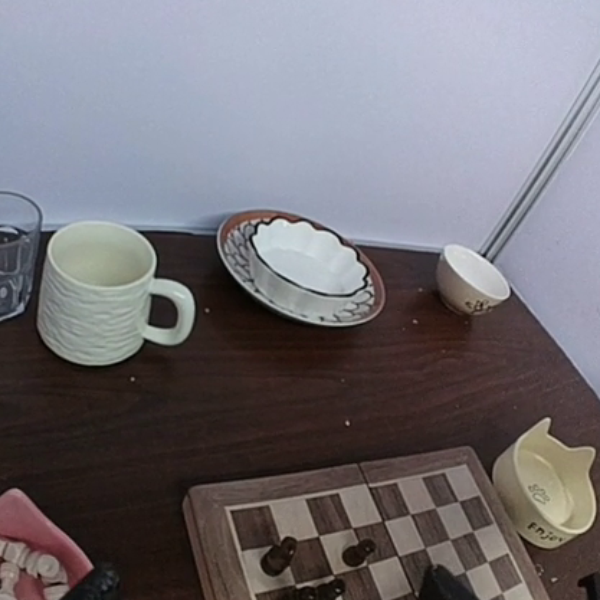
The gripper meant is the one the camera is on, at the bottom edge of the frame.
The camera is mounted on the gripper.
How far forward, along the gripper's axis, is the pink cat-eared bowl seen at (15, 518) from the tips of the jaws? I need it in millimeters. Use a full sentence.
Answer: Moving straight along its axis, the tool tip reaches the level of the pink cat-eared bowl seen at (15, 518) after 117 mm.
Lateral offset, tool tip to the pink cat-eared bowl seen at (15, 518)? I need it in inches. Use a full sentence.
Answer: To line the gripper up with the pink cat-eared bowl seen at (15, 518), it needs to move 5.9 in left.
